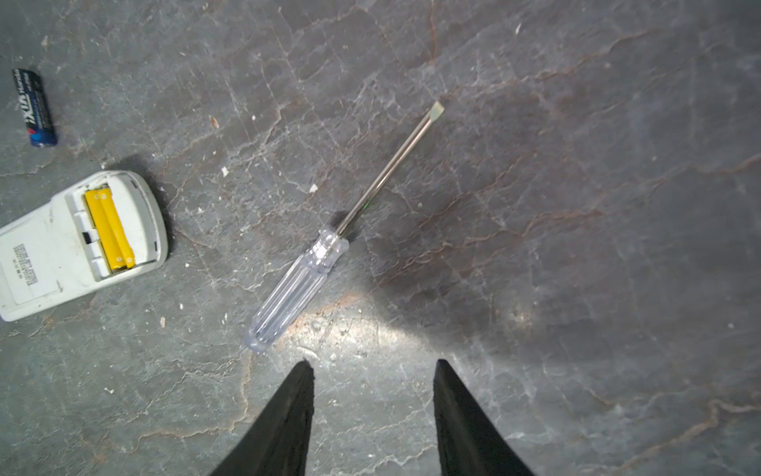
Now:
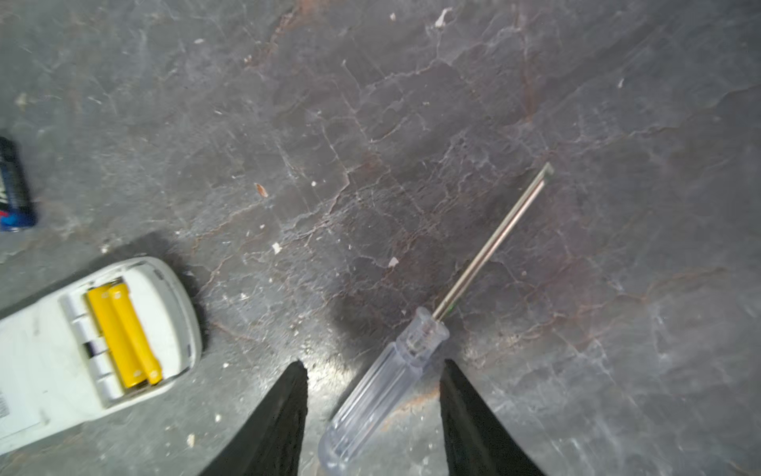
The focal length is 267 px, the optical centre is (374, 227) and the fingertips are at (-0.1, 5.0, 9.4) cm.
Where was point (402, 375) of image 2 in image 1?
[310, 279]
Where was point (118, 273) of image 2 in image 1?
[104, 179]
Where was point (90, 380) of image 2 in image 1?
[86, 259]
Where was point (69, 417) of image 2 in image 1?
[75, 288]
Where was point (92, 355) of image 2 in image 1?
[88, 242]
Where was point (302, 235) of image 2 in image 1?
[244, 161]
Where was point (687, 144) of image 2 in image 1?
[576, 89]
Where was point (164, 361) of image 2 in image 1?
[136, 251]
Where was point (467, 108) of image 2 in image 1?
[379, 52]
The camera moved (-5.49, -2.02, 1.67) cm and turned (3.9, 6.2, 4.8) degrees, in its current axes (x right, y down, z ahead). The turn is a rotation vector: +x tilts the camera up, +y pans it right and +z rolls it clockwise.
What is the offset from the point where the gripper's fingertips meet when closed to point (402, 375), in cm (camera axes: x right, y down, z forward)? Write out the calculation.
Same point in image 1: (310, 279)
Lens distortion: small
Corrected for the turn = (310, 279) rotated by (-3.9, -6.2, -4.8) degrees = (283, 307)
Disparity in x = 283 - 402 = -119 px
Pixels from centre = 283 - 374 = -91 px
Depth = (focal length * move right - pixels from centre * move ahead) / disparity = (267 * (-5.49) - (-91) * 1.67) / (-119) = (-1465.83 - (-151.97)) / (-119) = -1313.86 / (-119) = 11.0 cm
Right of the camera ~ 1.2 cm
Down from the camera ~ 5.7 cm
Offset = (right, down, depth) - fingertips = (1.2, 5.7, 11.0) - (-0.1, 5.0, 9.4) = (1.3, 0.7, 1.6) cm
Would the fingertips close on that exact spot? maybe
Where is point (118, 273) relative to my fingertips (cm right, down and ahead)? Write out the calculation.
Same point in image 1: (104, 179)
Lens distortion: small
Corrected for the turn = (104, 179) rotated by (-3.9, -6.2, -4.8) degrees = (38, 219)
Disparity in x = 38 - 118 = -80 px
Pixels from centre = 38 - 374 = -336 px
Depth = (focal length * move right - pixels from centre * move ahead) / disparity = (267 * (-5.49) - (-336) * 1.67) / (-80) = (-1465.83 - (-561.12)) / (-80) = -904.71 / (-80) = 11.3 cm
Right of the camera = (x - centre x) * depth / focal length = (118 - 374) * 11.3 / 267 = -10.8 cm
Down from the camera = (y - centre y) * depth / focal length = (273 - 227) * 11.3 / 267 = 1.9 cm
Offset = (right, down, depth) - fingertips = (-10.8, 1.9, 11.3) - (-0.1, 5.0, 9.4) = (-10.7, -3.1, 1.9) cm
Would the fingertips close on that exact spot? no
